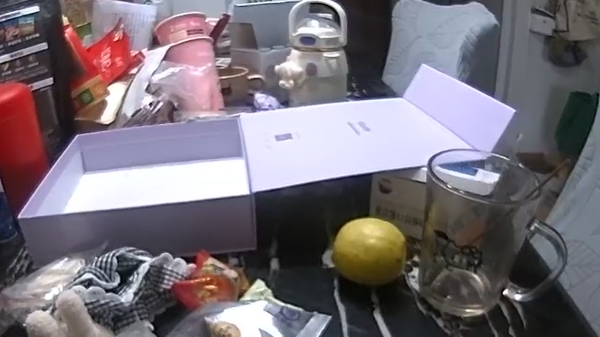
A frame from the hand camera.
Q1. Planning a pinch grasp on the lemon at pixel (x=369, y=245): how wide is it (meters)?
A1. 0.057 m

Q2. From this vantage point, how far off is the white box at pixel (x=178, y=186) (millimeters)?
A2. 530 mm

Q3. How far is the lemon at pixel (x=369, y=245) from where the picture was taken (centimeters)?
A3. 33.8 cm

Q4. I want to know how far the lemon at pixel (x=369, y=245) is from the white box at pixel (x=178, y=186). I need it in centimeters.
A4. 27.5 cm

